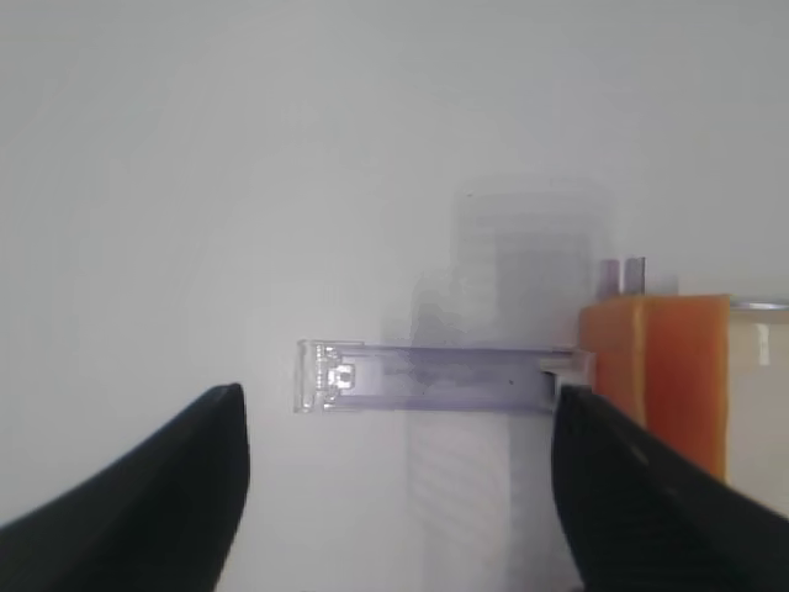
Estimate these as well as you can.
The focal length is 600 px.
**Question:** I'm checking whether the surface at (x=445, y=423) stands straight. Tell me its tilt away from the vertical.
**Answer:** Roughly 90 degrees

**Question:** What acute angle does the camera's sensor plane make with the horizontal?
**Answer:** Roughly 3 degrees

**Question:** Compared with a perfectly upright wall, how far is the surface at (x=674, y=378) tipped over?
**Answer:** Roughly 22 degrees

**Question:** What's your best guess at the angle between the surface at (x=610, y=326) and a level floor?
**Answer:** Roughly 90 degrees

